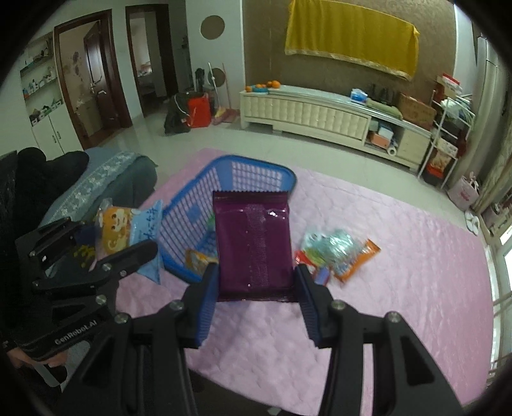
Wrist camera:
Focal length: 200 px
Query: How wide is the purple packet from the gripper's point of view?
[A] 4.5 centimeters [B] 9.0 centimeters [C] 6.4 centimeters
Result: A
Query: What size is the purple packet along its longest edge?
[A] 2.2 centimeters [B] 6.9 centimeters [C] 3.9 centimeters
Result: B
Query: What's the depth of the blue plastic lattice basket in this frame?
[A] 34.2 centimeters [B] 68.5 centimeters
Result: A
